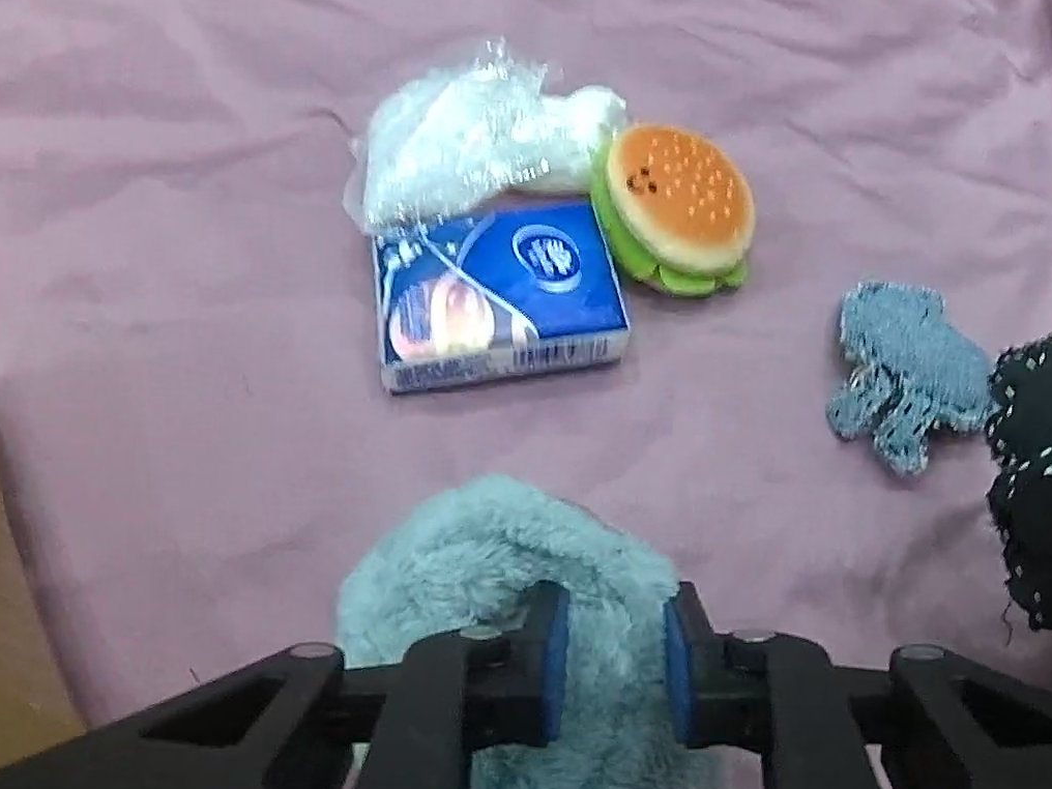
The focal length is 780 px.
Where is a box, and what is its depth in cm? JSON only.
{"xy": [497, 293], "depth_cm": 22.3}
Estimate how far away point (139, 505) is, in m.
0.20
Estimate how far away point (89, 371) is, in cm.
21.1
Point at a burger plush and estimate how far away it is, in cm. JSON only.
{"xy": [669, 200], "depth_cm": 23.5}
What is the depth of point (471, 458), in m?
0.22
